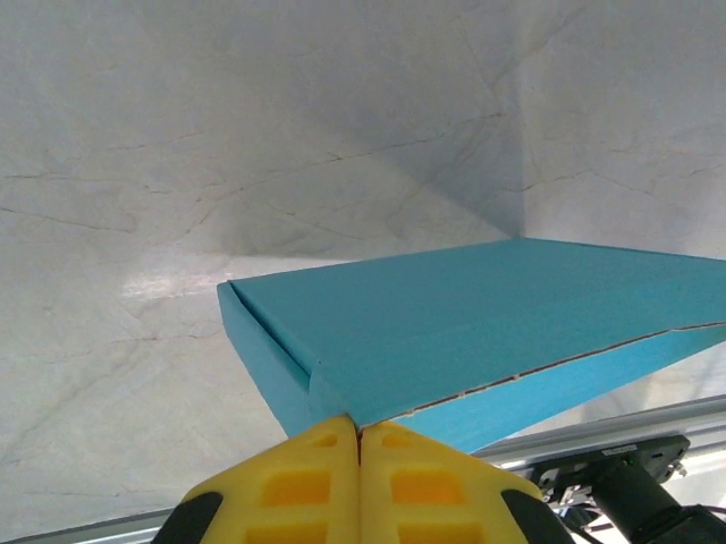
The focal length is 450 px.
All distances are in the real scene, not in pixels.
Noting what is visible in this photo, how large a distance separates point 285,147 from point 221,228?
0.06 m

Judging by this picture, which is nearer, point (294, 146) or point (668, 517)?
point (294, 146)

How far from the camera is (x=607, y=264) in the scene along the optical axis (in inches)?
8.28

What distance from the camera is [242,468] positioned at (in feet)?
0.23

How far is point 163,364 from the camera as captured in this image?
0.879 ft

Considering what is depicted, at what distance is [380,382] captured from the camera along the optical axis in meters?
0.11

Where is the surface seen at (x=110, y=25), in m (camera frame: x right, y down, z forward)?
(-0.103, -0.104, 0.185)

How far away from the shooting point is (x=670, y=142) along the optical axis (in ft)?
0.98

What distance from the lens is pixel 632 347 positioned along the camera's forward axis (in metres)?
0.14

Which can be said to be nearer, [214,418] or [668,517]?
[214,418]

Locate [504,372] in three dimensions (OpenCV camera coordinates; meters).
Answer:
(0.038, 0.025, 0.114)

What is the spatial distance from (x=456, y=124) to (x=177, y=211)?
0.519 feet

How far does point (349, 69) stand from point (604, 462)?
1.513 ft

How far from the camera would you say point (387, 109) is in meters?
0.23

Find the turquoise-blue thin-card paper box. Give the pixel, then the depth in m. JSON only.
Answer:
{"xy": [475, 328], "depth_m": 0.137}

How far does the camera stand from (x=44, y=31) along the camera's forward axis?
180 millimetres

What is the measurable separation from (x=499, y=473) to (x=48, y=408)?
28.5 centimetres

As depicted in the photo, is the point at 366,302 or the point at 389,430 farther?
the point at 366,302
